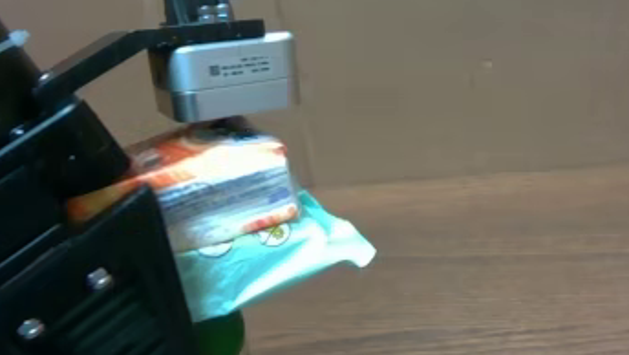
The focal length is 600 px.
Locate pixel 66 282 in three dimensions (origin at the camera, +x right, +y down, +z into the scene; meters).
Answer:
(-0.066, 0.028, 0.159)

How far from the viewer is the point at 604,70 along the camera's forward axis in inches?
20.87

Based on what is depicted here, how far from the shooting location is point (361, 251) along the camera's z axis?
199 millimetres

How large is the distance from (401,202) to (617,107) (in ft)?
0.715

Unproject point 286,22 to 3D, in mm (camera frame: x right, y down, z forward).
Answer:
(-26, -149, 585)

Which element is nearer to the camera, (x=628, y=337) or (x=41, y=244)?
(x=41, y=244)

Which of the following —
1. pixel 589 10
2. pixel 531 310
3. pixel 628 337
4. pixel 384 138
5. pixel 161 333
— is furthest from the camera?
pixel 384 138

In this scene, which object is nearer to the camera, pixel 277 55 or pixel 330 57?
pixel 277 55

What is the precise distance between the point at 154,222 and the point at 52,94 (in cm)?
4.7

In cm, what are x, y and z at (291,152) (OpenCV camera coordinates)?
(-2.3, -2.6, 64.1)

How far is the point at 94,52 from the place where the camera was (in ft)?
0.588

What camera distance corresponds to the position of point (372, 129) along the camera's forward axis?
60.8cm

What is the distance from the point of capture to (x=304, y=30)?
1.915ft

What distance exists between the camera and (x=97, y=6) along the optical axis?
62.5 cm

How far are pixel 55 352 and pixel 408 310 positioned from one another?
0.291 m

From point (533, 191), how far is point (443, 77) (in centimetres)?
13.6

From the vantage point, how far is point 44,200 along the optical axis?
15.5 centimetres

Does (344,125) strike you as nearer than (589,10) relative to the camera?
No

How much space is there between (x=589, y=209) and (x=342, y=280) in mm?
220

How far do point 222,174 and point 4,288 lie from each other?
6.6 cm

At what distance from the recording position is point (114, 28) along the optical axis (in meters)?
0.631

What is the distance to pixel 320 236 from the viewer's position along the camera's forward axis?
0.644ft

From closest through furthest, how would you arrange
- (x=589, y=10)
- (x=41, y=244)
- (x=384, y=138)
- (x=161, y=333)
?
1. (x=41, y=244)
2. (x=161, y=333)
3. (x=589, y=10)
4. (x=384, y=138)
